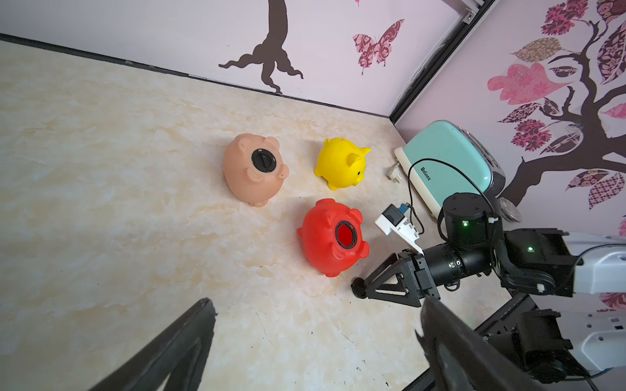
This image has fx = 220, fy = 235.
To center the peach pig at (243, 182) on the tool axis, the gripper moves 11.7cm left and 6.7cm down.
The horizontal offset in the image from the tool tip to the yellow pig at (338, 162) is 5.2cm right.
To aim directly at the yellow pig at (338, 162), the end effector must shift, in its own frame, down.
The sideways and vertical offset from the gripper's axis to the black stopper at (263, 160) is 8.6cm left and 4.1cm down.
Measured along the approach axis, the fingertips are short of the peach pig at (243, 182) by 25.9cm.
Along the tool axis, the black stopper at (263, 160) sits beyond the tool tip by 28.5cm.
